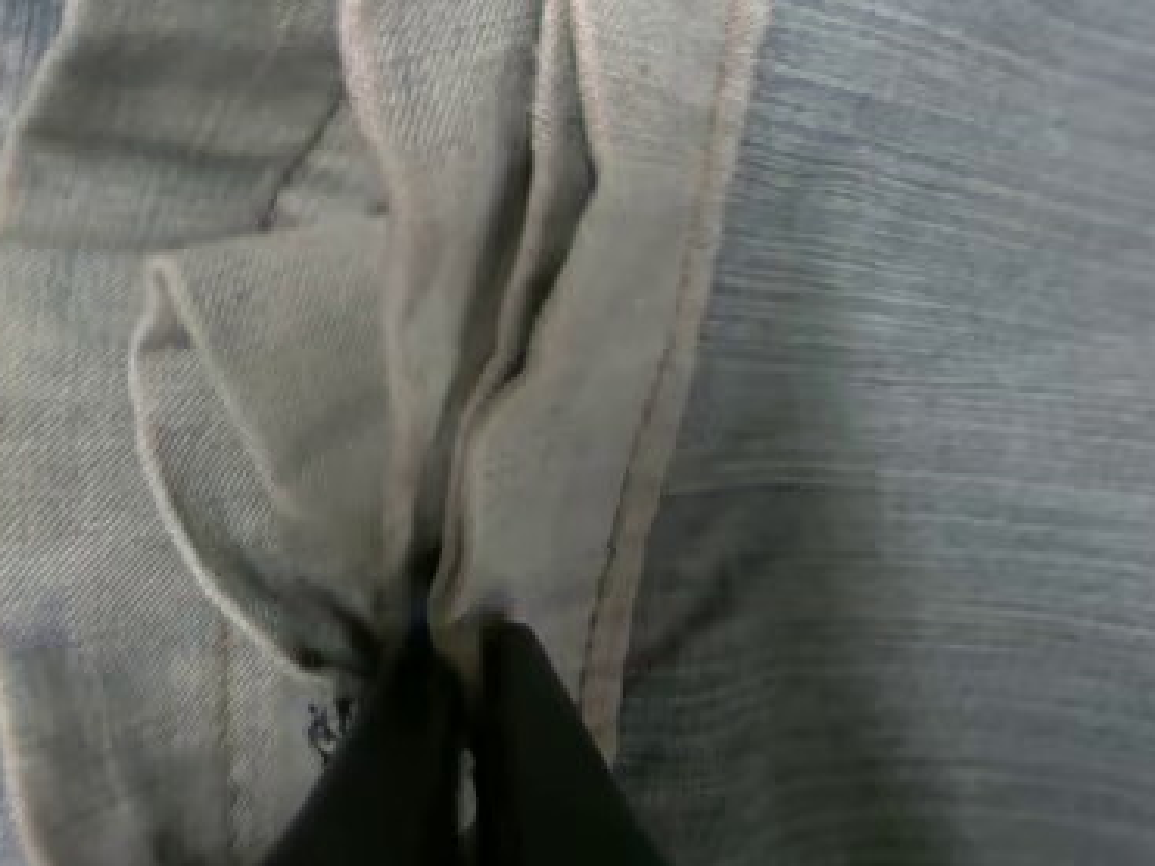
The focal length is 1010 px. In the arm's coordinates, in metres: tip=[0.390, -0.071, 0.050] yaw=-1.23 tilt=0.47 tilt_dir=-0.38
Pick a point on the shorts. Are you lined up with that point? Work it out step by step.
Shorts: at (1038, 219)
Spot straight below the gripper: (413, 598)
Error right in the image ≈ 0.097 m
Error up in the image ≈ 0.043 m
Image right, in the arm's axes = (cos(yaw), sin(yaw)) = (cos(-1.23), sin(-1.23)) = (0.334, -0.942)
Image up, in the arm's axes = (-sin(yaw), cos(yaw)) = (0.942, 0.334)
Move = error right * image right + error up * image up = 0.097 * (0.334, -0.942) + 0.043 * (0.942, 0.334) = (0.073, -0.077) m
New position = tip + move = (0.390, -0.071) + (0.073, -0.077) = (0.463, -0.148) m
Distance to move = sqrt(0.073^2 + (-0.077)^2) = 0.106 m
Lined up (within 0.02 m)? 0.106 >= 0.02, so no
